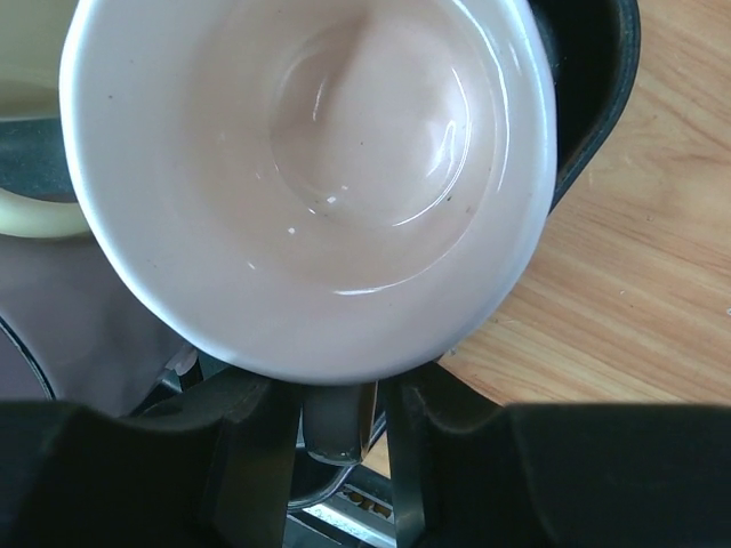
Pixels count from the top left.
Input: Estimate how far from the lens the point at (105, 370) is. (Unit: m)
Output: approximately 0.128 metres
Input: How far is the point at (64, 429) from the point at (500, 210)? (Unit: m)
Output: approximately 0.078 metres
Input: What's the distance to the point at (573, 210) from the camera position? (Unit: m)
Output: approximately 0.155 metres
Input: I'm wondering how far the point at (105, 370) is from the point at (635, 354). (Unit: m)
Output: approximately 0.185 metres
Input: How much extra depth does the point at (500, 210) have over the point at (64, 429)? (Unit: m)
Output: approximately 0.054 metres
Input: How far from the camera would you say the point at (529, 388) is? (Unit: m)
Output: approximately 0.183 metres
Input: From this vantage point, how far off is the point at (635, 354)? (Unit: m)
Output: approximately 0.170 metres
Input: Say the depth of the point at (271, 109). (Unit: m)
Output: approximately 0.132 metres
